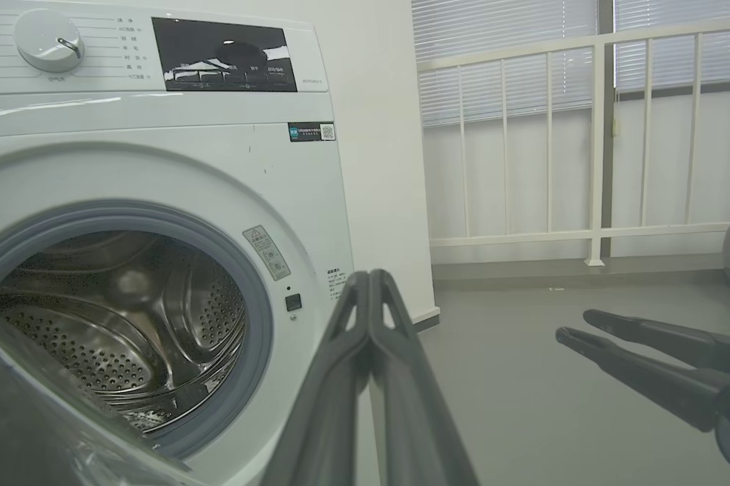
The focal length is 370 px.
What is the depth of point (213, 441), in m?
0.498
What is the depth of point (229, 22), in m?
0.433
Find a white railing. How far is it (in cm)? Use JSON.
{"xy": [505, 239], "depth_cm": 204.3}
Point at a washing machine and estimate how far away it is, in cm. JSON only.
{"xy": [130, 201], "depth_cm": 40.3}
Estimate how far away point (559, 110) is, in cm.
178.8
